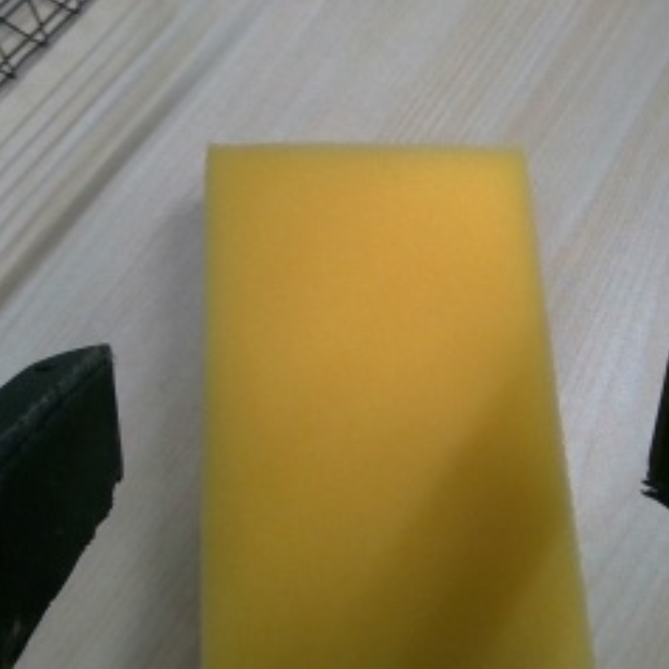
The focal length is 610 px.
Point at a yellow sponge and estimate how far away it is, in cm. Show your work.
Position in the image: (392, 563)
Opposite edges: (206, 407), (555, 407)
Apparent span = 555 - 206 = 349 px
True span ≈ 6.8 cm
Depth = focal length × true span / apparent span = 610 × 6.8 / 349 = 11.9 cm
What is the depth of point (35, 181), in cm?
15.4
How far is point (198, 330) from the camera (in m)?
0.15
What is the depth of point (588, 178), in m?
0.17
